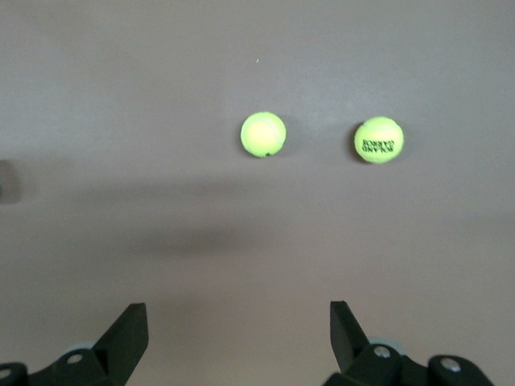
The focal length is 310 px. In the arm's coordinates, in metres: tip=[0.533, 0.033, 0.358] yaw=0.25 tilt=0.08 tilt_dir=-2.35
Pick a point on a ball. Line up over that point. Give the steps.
Ball: pixel (263, 130)
Spot straight below the gripper: (264, 196)
Error right in the picture: about 0.002 m
Error up in the picture: about 0.106 m
Picture right, in the arm's axes = (cos(yaw), sin(yaw)) = (cos(0.25), sin(0.25)) = (0.969, 0.247)
Picture up, in the arm's axes = (-sin(yaw), cos(yaw)) = (-0.247, 0.969)
Move = error right * picture right + error up * picture up = 0.002 * (0.969, 0.247) + 0.106 * (-0.247, 0.969) = (-0.024, 0.103) m
Target = tip + move = (0.533, 0.033) + (-0.024, 0.103) = (0.509, 0.136) m
Distance to move = sqrt((-0.024)^2 + 0.103^2) = 0.106 m
Lined up already (within 0.02 m)? 0.106 >= 0.02, so no
